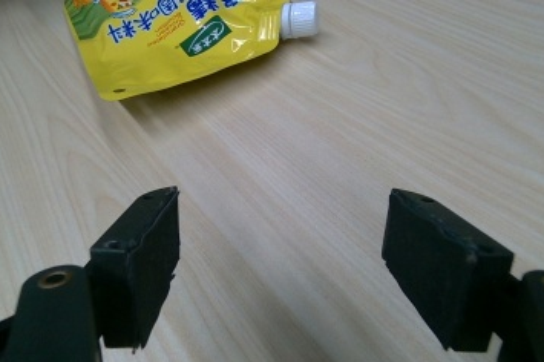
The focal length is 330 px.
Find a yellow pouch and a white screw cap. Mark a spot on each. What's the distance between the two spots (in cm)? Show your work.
Yellow pouch: pixel (154, 42), depth ≈ 22.7 cm
White screw cap: pixel (301, 22), depth ≈ 21.0 cm
Difference in the image plane ≈ 9.8 cm
Depth difference = 22.7 - 21.0 = 1.7 cm
Straight-line distance = √(difference in the image plane² + depth difference²) = √(9.8² + 1.7²) = 9.9 cm
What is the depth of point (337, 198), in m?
0.154
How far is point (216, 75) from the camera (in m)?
0.215
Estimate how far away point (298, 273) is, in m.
0.137
